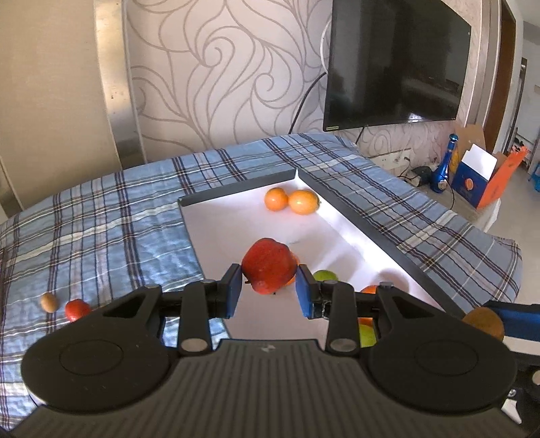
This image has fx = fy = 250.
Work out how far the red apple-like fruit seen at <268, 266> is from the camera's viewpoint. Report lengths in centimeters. 14.0 centimeters.
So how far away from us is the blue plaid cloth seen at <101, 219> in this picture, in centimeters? 31.9 centimeters.
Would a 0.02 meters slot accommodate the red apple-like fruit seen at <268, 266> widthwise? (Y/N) N.
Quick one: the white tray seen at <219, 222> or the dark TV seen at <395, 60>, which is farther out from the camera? The dark TV.
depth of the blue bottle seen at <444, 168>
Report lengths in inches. 39.6 inches.
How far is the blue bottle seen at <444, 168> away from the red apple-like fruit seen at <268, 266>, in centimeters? 124.5 centimeters.
